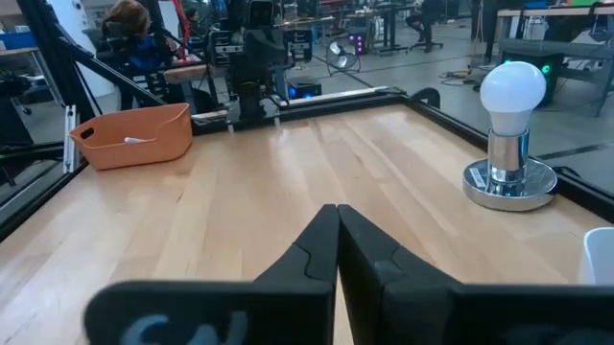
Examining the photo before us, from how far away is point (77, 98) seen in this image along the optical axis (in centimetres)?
67.2

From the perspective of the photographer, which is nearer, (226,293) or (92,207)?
(226,293)

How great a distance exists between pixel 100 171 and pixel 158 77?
247.5cm

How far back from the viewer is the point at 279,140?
61.0 centimetres

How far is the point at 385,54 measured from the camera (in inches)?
162.37

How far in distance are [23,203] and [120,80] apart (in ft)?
1.10

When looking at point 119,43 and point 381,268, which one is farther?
point 119,43

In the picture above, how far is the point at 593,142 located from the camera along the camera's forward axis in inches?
82.54

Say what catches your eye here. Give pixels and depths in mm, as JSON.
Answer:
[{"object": "orange bin", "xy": [116, 152], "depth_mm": 574}]

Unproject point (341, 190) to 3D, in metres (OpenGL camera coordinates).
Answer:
(0.048, -0.023, -0.424)

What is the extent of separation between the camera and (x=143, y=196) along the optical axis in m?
0.48

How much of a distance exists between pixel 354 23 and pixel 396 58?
699 millimetres

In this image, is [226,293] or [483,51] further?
[483,51]

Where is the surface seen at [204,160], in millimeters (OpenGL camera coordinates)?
(-184, 23, -570)

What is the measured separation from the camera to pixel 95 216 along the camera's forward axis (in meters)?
0.44

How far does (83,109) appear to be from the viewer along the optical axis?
2.247ft

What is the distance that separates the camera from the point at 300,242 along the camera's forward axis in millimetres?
77

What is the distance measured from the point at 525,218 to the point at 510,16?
3.60 meters
